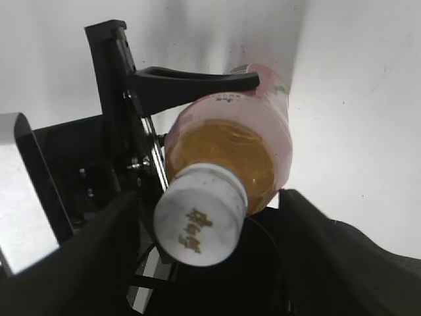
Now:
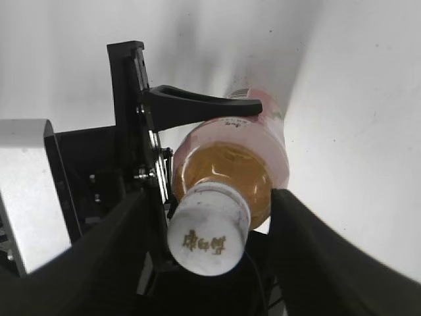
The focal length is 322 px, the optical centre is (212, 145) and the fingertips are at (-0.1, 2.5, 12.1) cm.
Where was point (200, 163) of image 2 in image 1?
[190, 145]
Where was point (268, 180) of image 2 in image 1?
[267, 158]
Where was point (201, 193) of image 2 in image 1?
[187, 177]
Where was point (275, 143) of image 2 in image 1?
[275, 116]
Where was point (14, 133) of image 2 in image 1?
out of view
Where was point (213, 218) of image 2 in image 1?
[200, 203]
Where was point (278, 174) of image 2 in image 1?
[278, 150]
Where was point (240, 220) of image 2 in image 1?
[234, 204]
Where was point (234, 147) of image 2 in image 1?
[226, 124]
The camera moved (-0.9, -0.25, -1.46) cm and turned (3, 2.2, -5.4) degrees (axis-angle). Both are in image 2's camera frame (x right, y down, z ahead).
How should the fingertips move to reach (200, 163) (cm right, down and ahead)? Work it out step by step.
Same point in image 1: (190, 145)
Lens distortion: small
Corrected for the turn = (190, 145) rotated by (-3, -2.2, 5.4) degrees = (177, 159)
Shift in x = 177 − 200 = -23 px
Pixels from centre = 177 − 212 = -35 px
Depth = (focal length × move right − pixels from centre × move ahead) / shift = (322 × (-0.9) − (-35) × (-1.46)) / (-23) = (-289.8 − 51.1) / (-23) = -340.9 / (-23) = 14.8 cm
Right of the camera = (x − centre x) × depth / focal length = (200 − 212) × 14.8 / 322 = -0.6 cm
Down from the camera = (y − centre y) × depth / focal length = (163 − 145) × 14.8 / 322 = 0.8 cm
From the fingertips = (right, down, depth) − fingertips = (-0.6, 0.8, 14.8) − (-0.1, 2.5, 12.1) = (-0.5, -1.7, 2.7) cm
Between the fingers? no
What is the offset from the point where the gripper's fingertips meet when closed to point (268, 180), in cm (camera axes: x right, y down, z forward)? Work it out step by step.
Same point in image 1: (267, 158)
Lens distortion: small
Corrected for the turn = (267, 158) rotated by (-3, -2.2, 5.4) degrees = (252, 179)
Shift in x = 252 − 268 = -16 px
Pixels from centre = 252 − 212 = 40 px
Depth = (focal length × move right − pixels from centre × move ahead) / shift = (322 × (-0.9) − 40 × (-1.46)) / (-16) = (-289.8 − (-58.4)) / (-16) = -231.4 / (-16) = 14.5 cm
Right of the camera = (x − centre x) × depth / focal length = (268 − 212) × 14.5 / 322 = 2.5 cm
Down from the camera = (y − centre y) × depth / focal length = (180 − 145) × 14.5 / 322 = 1.6 cm
From the fingertips = (right, down, depth) − fingertips = (2.5, 1.6, 14.5) − (-0.1, 2.5, 12.1) = (2.6, -0.9, 2.4) cm
Between the fingers? no
